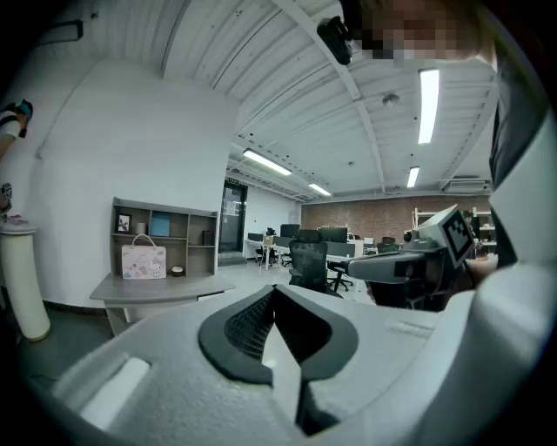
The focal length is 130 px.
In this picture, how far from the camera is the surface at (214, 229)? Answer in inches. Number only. 46.4
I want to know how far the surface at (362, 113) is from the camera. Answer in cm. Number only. 122.0
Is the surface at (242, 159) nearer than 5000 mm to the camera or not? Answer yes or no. yes
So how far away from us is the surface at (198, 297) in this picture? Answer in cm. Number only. 75.6
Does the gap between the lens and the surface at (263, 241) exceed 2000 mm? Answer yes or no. yes
